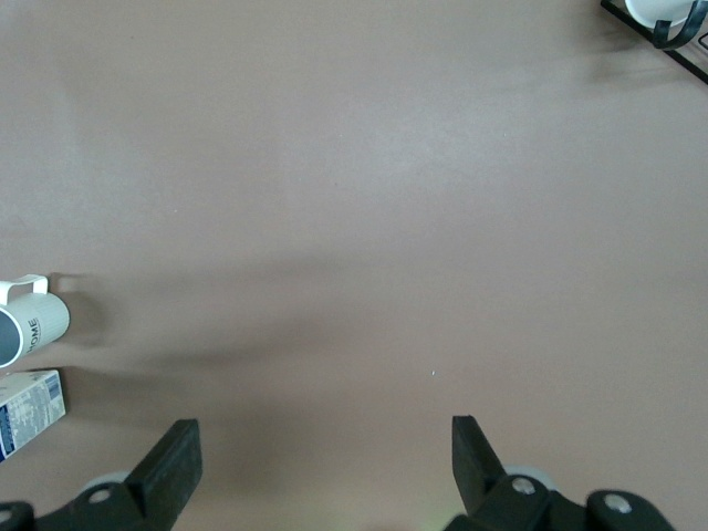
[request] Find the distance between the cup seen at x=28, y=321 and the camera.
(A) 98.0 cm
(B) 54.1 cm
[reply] B
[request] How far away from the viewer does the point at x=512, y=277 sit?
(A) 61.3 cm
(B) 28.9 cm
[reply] A
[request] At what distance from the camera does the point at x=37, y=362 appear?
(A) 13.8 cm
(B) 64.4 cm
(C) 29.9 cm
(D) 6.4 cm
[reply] B
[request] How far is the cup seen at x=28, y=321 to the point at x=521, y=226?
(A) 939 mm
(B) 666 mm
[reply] B
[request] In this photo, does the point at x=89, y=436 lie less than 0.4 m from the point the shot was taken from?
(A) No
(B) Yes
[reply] A
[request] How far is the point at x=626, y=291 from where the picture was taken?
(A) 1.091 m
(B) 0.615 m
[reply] B
